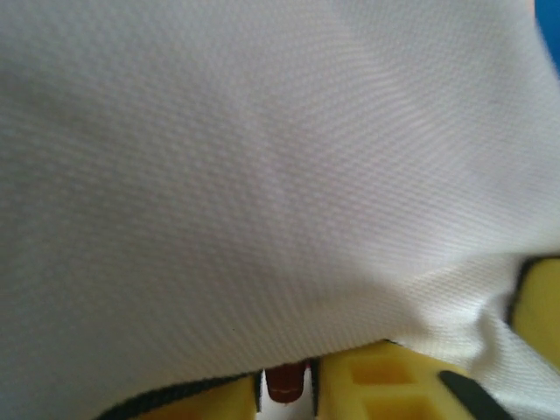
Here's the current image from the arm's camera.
Operator: Work out how far the surface at 478,374 is from the surface at 469,280. Use millimetres. Roughly is fine.
Robot: 18 mm
Operator: How far away from the viewer does the surface at 514,347 sit?
(a) 13 mm (b) 28 mm (c) 61 mm (d) 134 mm
Robot: (c)
Operator: The surface at 217,349 and the surface at 541,310: distance?
(a) 112 mm (b) 56 mm (c) 452 mm (d) 225 mm
Robot: (b)
